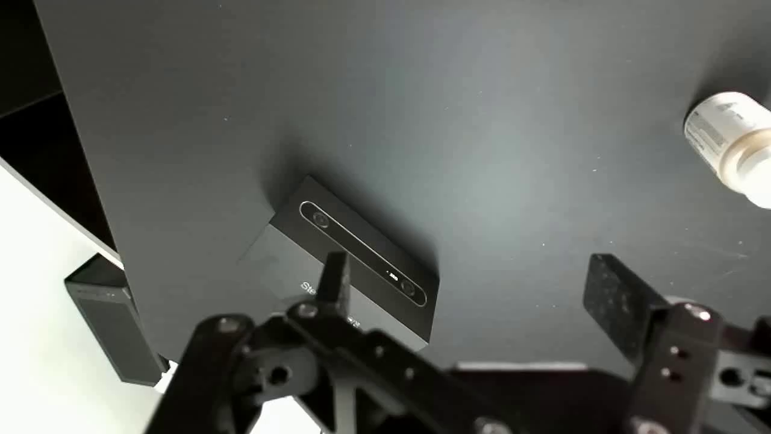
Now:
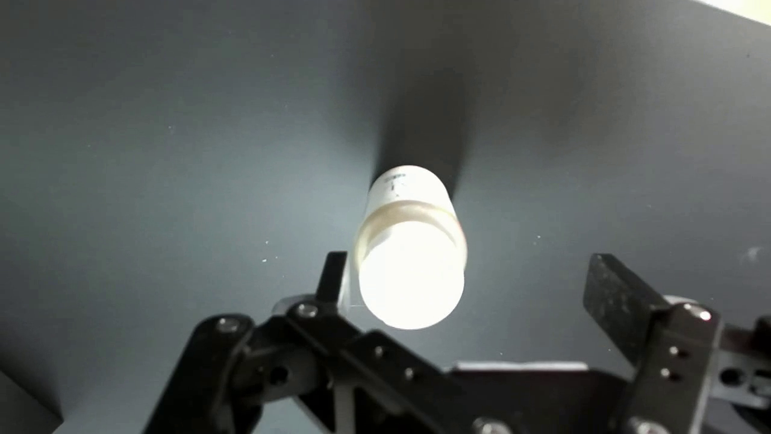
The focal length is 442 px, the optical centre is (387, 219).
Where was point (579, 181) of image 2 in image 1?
out of view
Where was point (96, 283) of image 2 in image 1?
[473, 195]
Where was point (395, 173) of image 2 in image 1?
[723, 102]
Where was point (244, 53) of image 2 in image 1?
[602, 28]
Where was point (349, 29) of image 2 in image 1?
out of view
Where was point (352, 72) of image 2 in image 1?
[687, 29]
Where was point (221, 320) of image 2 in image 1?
on the gripper
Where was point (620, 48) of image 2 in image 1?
out of view
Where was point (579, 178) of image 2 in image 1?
out of view
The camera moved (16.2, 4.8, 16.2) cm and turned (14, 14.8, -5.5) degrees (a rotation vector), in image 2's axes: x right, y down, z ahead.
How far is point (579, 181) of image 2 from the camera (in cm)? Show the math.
In image 1: out of view, so can't triangulate
Depth ≈ 26.7 cm
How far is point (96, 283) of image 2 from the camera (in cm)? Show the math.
In image 1: (473, 195)
Lens distortion: small
With the camera's turn undone = (473, 195) rotated by (-14, -14.8, 5.5) degrees = (354, 307)
Shift in x = 354 − 96 = 258 px
Pixels from centre = 354 − 387 = -33 px
Depth = (focal length × move right − pixels from centre × move ahead) / shift = (442 × 16.2 − (-33) × 16.2) / 258 = (7160.4 − (-534.6)) / 258 = 7695 / 258 = 29.8 cm
